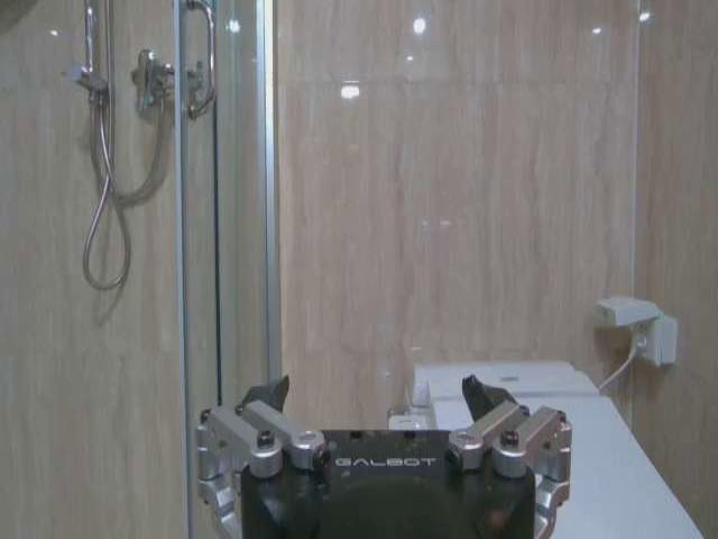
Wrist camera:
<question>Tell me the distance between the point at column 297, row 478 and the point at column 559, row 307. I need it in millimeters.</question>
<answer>947 mm</answer>
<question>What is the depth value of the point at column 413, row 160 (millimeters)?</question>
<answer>899 mm</answer>
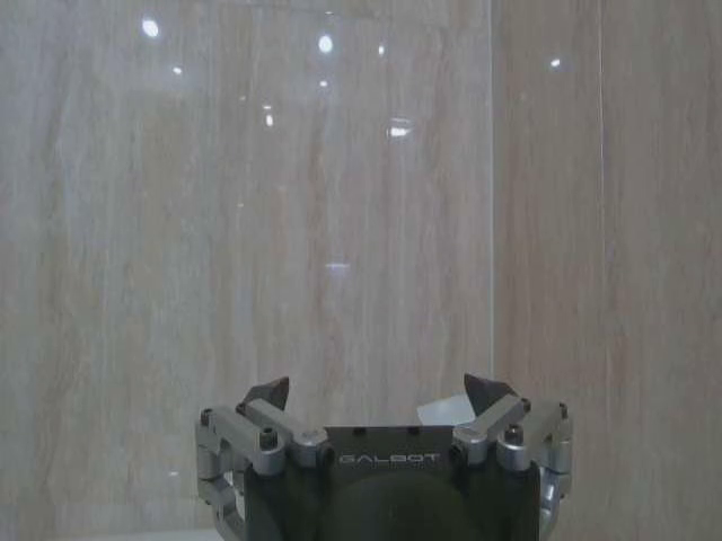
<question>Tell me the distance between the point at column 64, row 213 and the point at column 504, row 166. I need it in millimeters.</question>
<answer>683 mm</answer>
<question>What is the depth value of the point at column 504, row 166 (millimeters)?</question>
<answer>588 mm</answer>
